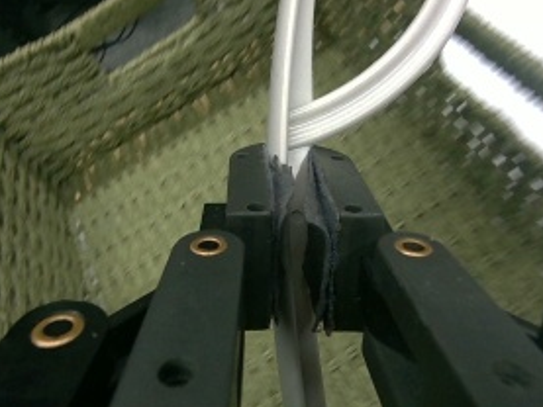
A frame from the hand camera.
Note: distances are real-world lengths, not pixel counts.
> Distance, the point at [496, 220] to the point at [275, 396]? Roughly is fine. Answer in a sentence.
The distance from the point at [496, 220] to the point at [275, 396] is 6 in.
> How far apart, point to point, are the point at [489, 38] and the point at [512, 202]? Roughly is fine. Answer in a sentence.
The real-world distance between the point at [489, 38] and the point at [512, 202] is approximately 4 in.
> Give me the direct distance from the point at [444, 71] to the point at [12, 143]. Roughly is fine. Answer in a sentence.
In the real scene, the point at [444, 71] and the point at [12, 143] are separated by 12 in, point to point.
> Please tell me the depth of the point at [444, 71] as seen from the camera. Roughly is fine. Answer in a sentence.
Seen from the camera, the point at [444, 71] lies at a depth of 9 in.
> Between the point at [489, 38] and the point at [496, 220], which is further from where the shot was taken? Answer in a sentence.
Of the two, the point at [496, 220] and the point at [489, 38], the farther is the point at [496, 220].
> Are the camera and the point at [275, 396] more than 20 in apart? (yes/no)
no
